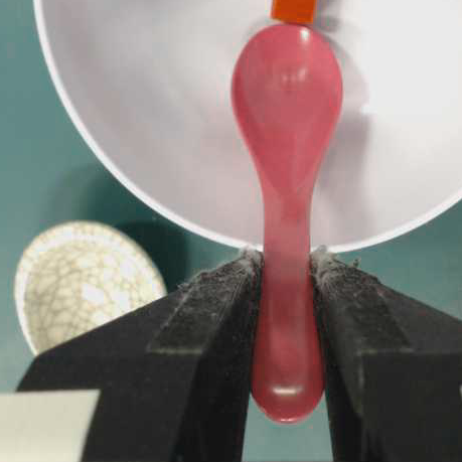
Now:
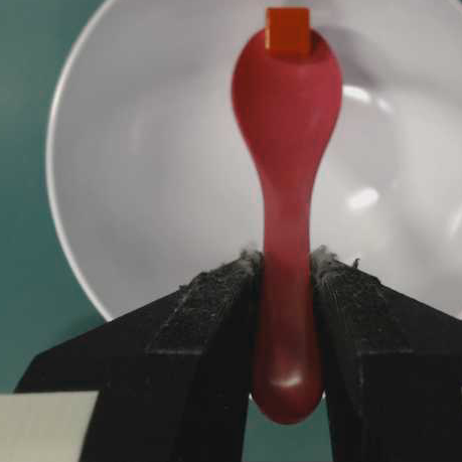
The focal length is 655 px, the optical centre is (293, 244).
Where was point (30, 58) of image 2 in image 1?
out of view
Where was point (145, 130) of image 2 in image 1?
out of view
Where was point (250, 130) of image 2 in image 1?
moved
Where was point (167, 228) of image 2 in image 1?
[170, 72]
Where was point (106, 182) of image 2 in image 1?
[102, 14]
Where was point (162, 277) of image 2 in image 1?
[165, 124]
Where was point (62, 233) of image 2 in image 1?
[55, 68]
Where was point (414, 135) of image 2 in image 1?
out of view
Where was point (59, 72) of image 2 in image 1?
out of view
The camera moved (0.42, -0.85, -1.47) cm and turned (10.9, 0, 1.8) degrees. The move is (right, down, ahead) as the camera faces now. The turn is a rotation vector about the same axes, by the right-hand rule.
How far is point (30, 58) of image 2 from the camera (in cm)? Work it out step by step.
In image 1: out of view, so can't triangulate
Depth by eye ≈ 27.8 cm
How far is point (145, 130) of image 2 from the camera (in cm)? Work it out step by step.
In image 1: out of view, so can't triangulate
Depth by eye ≈ 24.5 cm
